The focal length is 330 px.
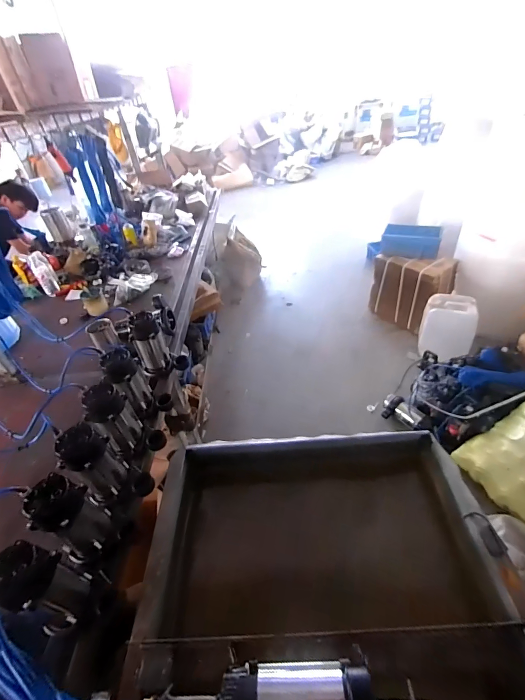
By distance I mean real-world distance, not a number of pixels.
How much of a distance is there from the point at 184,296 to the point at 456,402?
54.68 inches

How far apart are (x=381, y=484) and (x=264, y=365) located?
159.4 centimetres

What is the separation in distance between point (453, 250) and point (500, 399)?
113.7 centimetres

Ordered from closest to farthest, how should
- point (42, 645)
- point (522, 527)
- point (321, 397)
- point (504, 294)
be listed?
point (42, 645)
point (522, 527)
point (504, 294)
point (321, 397)

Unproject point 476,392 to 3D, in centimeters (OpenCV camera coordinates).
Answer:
(98.7, 19.8, 153.1)

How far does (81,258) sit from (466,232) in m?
2.320

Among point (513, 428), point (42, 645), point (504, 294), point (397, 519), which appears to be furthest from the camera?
point (504, 294)

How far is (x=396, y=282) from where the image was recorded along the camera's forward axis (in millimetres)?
2275

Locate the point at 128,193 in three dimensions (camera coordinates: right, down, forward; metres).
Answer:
(-1.017, -1.193, 2.523)

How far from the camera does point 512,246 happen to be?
1828 mm

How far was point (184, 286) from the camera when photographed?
1683mm

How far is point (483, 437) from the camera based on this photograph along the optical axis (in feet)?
4.769

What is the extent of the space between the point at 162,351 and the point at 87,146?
1.165m

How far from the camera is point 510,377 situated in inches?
61.76

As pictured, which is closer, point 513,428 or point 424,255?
point 513,428

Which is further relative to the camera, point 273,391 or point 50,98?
point 273,391

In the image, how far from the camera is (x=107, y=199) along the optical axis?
5.649ft

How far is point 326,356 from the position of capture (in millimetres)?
2633

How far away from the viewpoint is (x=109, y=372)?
90.6 cm

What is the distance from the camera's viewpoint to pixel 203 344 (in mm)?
2334

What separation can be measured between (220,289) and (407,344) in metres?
1.545

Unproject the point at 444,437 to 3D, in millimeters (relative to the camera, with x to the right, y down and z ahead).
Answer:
(889, 428, 1620)

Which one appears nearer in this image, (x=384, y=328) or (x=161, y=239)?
(x=161, y=239)
